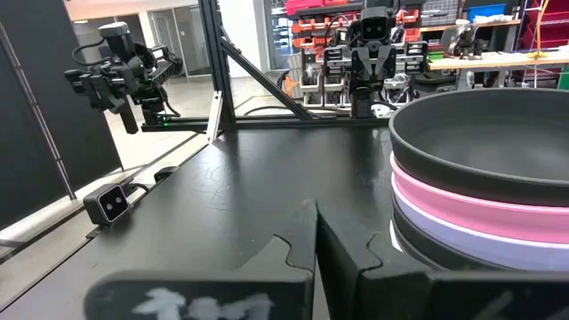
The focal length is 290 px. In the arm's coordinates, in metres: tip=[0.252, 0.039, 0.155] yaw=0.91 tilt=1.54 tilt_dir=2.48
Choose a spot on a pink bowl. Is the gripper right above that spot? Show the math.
Pink bowl: pixel (516, 221)
Going straight down, the gripper lands: below the image
Offset right in the image ≈ 0.100 m
Offset up in the image ≈ 0.023 m
Image right, in the arm's axes = (cos(yaw), sin(yaw)) = (cos(0.91), sin(0.91)) = (0.614, 0.790)
Image up, in the arm's axes = (-sin(yaw), cos(yaw)) = (-0.790, 0.614)
Move = offset right · image right + offset up · image up = 0.100 · (0.614, 0.790) + 0.023 · (-0.790, 0.614) = (0.043, 0.093) m
Target = tip + move = (0.252, 0.039) + (0.043, 0.093) = (0.295, 0.132) m
Distance to move = √(0.043² + 0.093²) = 0.102 m
Lined up (within 0.02 m)? 0.102 ≥ 0.02, so no
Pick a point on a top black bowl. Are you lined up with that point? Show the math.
Top black bowl: pixel (481, 139)
Going straight down, the gripper lands: below the image
Offset right in the image ≈ 0.146 m
Offset up in the image ≈ 0.126 m
Image right, in the arm's axes = (cos(yaw), sin(yaw)) = (cos(0.91), sin(0.91)) = (0.614, 0.790)
Image up, in the arm's axes = (-sin(yaw), cos(yaw)) = (-0.790, 0.614)
Move = offset right · image right + offset up · image up = 0.146 · (0.614, 0.790) + 0.126 · (-0.790, 0.614) = (-0.010, 0.193) m
Target = tip + move = (0.252, 0.039) + (-0.010, 0.193) = (0.242, 0.232) m
Distance to move = √((-0.010)² + 0.193²) = 0.193 m
Lined up (within 0.02 m)? 0.193 ≥ 0.02, so no
